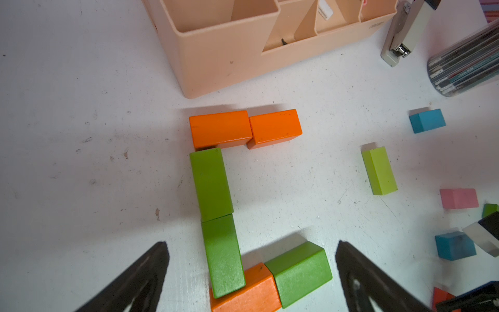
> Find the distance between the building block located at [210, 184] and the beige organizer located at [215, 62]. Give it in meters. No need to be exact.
0.10 m.
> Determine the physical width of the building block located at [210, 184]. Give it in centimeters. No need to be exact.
3 cm.
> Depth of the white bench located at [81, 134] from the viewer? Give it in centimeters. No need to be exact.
16 cm.
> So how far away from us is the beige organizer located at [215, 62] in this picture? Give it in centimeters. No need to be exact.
15 cm.
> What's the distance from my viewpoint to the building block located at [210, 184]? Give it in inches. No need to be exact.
6 in.
